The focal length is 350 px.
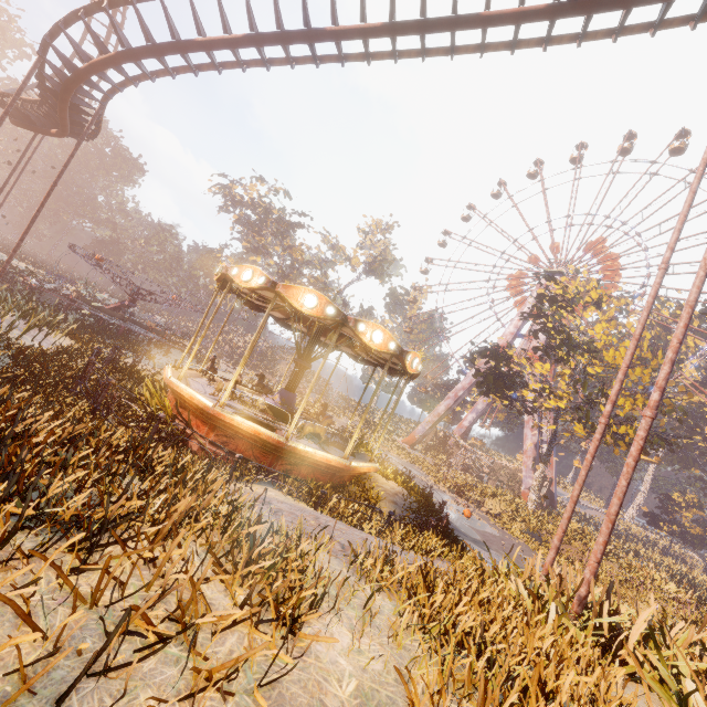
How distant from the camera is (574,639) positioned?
17.5 ft

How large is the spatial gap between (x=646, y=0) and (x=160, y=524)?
15.0 m

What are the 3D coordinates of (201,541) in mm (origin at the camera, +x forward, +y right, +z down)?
(3498, -1503, 1864)

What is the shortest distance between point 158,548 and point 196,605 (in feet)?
3.02

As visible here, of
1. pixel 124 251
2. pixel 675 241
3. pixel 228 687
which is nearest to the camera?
pixel 228 687

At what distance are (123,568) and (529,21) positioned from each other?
47.4 feet

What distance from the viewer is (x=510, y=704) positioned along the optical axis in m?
2.85

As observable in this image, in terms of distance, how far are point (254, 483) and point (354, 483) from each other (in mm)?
3635

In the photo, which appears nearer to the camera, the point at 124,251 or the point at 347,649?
the point at 347,649

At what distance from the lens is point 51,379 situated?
32.2ft

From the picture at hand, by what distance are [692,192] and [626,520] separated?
223 feet

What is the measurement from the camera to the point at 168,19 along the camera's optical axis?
37.4 feet

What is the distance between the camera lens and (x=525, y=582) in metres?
6.86

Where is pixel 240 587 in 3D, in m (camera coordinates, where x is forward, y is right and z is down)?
(3.10, -0.99, 2.05)

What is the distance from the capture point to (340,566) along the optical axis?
4570 mm

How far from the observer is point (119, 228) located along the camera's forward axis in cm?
7106

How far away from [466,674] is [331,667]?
1.16 m

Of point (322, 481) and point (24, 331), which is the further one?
point (24, 331)

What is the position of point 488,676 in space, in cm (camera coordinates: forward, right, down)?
(317, 121, 290)

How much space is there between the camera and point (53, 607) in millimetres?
2129

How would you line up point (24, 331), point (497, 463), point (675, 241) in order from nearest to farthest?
point (675, 241)
point (24, 331)
point (497, 463)

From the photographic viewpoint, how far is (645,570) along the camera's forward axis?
58.1 ft

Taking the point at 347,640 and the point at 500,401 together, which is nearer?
the point at 347,640
